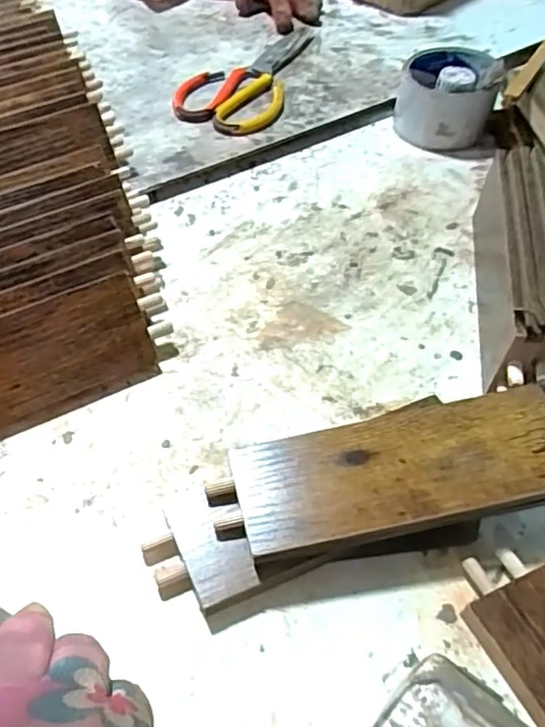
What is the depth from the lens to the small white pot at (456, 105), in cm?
57.6
